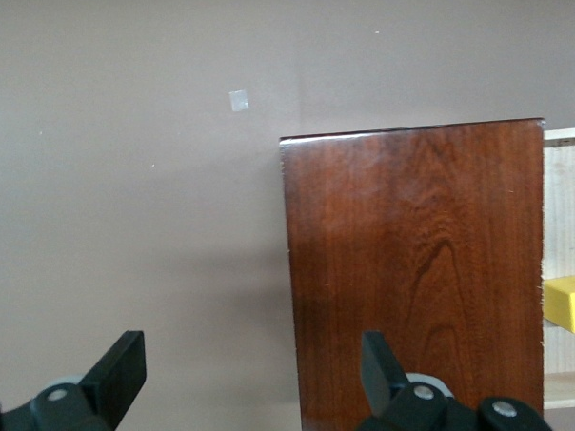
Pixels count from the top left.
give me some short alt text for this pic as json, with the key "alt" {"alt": "a glossy reddish-brown wood panel in front of a plain wall, with pale shelving and a yellow object at the right and black gripper fingers at the bottom"}
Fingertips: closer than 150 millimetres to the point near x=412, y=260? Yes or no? no
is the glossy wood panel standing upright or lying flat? it's standing upright.
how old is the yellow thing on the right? i can't tell its age from a photo.
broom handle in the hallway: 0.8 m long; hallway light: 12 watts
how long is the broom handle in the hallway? 0.8 m
